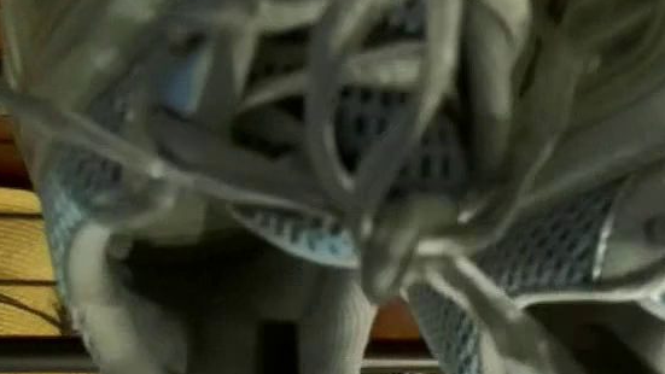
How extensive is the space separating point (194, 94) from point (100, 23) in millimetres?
19

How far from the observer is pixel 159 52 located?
4.87 inches

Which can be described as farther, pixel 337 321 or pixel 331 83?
pixel 337 321

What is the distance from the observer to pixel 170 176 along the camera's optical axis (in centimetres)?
12.4

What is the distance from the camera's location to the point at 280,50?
0.121 metres

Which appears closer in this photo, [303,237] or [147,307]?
[303,237]

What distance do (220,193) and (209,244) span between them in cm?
9.4

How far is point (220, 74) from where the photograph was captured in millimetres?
120

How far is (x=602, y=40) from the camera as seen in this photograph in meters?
0.169

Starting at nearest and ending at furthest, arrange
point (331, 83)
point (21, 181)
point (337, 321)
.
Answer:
point (331, 83) < point (337, 321) < point (21, 181)

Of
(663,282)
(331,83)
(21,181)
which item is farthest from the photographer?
(21,181)

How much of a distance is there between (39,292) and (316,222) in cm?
56.7

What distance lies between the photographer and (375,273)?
110 mm

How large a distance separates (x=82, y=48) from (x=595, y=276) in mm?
103

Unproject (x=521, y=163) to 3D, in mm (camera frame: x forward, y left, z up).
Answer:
(132, -27, 3)

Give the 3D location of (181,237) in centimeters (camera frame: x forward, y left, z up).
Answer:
(21.2, 3.7, -1.2)

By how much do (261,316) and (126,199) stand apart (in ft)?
0.235

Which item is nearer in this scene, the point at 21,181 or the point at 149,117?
the point at 149,117

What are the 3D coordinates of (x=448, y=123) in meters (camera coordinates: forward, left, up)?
(0.130, -0.016, 0.009)

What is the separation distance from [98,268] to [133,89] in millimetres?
56

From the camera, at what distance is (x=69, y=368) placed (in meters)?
0.313

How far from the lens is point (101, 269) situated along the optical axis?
0.173 m

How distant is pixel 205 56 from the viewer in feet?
0.395
